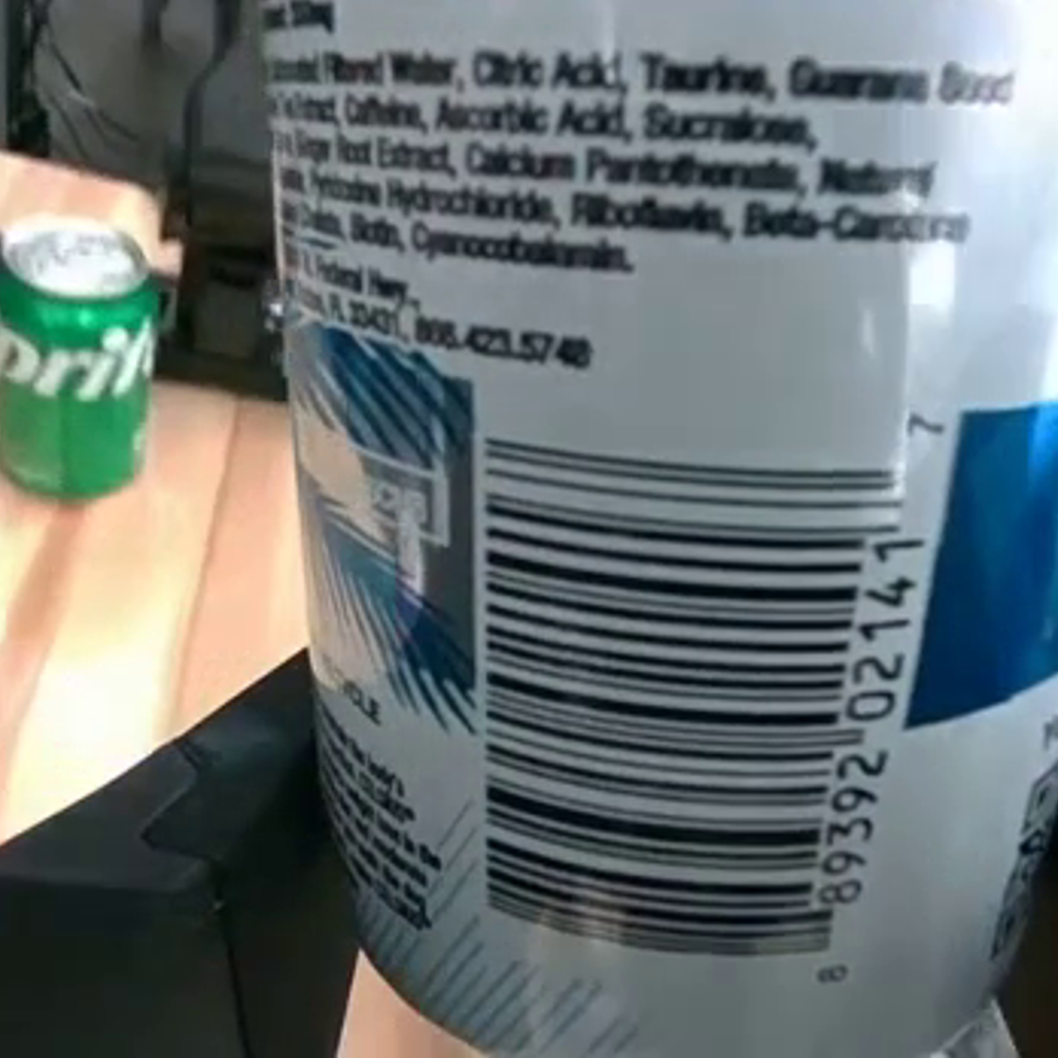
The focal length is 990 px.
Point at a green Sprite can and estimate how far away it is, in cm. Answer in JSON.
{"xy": [74, 296], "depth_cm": 39.7}
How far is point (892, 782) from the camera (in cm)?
6.2
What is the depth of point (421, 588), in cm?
6.2
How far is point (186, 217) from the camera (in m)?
0.481
